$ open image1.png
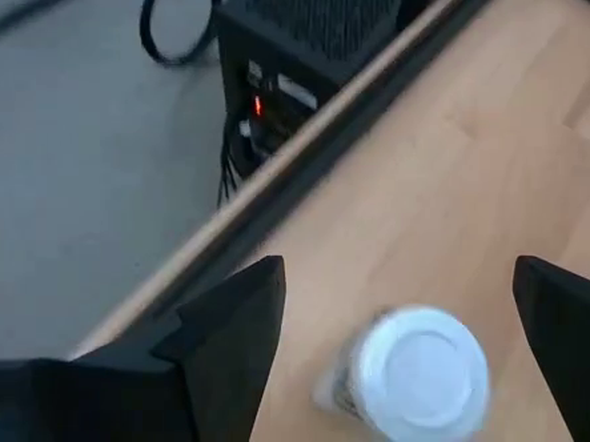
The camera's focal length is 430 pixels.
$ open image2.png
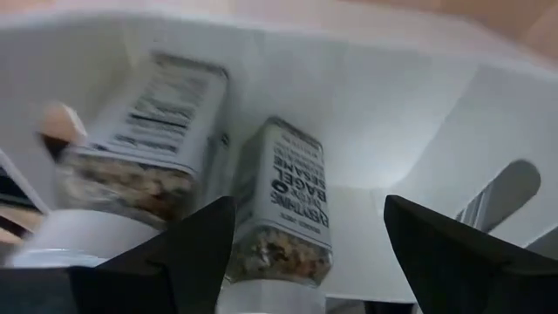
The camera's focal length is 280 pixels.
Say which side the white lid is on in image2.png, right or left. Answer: Left.
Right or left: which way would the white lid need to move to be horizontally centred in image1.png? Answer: Left.
